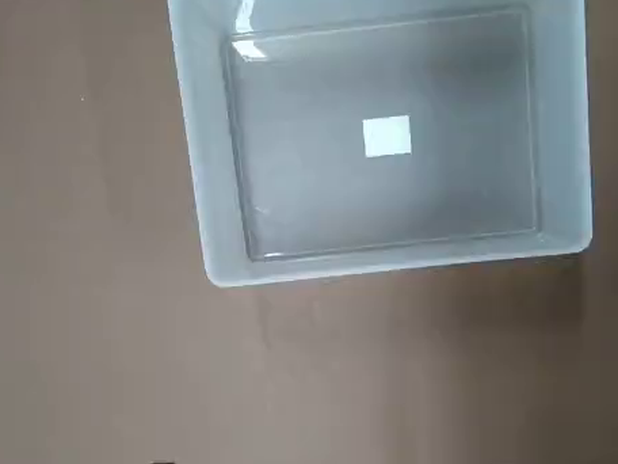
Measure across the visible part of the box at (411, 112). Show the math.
Actual span ≈ 32.4 cm
Opposite edges: (186, 135), (587, 95)
Span in pixels = sqrt((587 - 186)^2 + (135 - 95)^2) = 403 px
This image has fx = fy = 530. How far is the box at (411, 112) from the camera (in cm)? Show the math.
Depth = focal length * actual span / span in pixels = 530 * 32.4 / 403 = 42.6 cm
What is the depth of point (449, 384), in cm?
55.9
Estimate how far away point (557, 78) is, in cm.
45.7
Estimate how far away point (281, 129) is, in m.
0.524
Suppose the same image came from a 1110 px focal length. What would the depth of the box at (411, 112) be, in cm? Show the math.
Depth = focal length * actual span / span in pixels = 1110 * 32.4 / 403 = 89.2 cm
